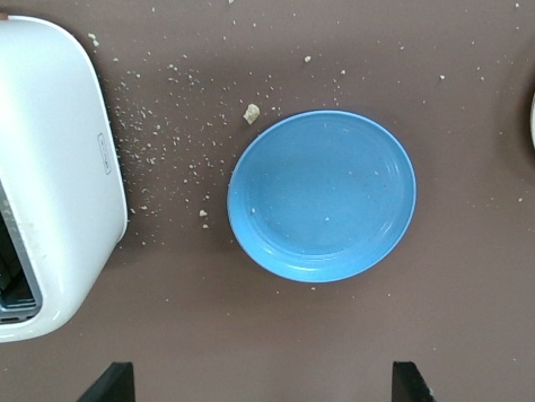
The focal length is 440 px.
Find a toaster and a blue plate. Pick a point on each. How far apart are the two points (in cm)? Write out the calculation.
Toaster: at (31, 156), depth ≈ 27.9 cm
Blue plate: at (323, 195), depth ≈ 47.4 cm
Difference across the image ≈ 20.2 cm
Depth difference = 47.4 − 27.9 = 19.5 cm
Total distance = √(difference across the image² + depth difference²) = √(20.2² + 19.5²) = 28.1 cm
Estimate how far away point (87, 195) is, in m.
0.350
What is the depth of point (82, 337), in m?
0.534
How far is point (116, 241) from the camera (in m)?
0.438
